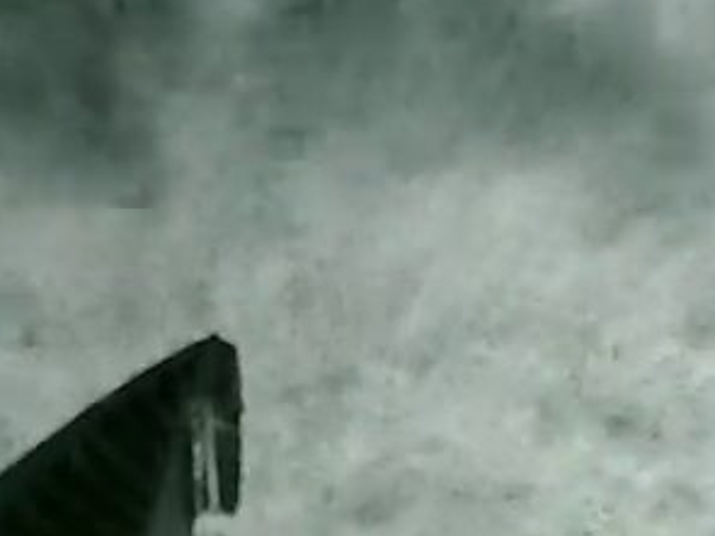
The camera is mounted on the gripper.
Which is closer to the camera if you compare the spot at pixel (168, 440) and the spot at pixel (39, 88)?
=> spot at pixel (168, 440)
Does the spot at pixel (117, 454) or the spot at pixel (510, 515) sit farther from the camera?
=> spot at pixel (510, 515)
Give me the depth of the spot at pixel (493, 318). Answer in centimeters. Leave out the unit.
=> 14.5
how far away is the spot at pixel (289, 219) from the camera in this shot
Answer in centimeters. Leave out the unit.
=> 13.8
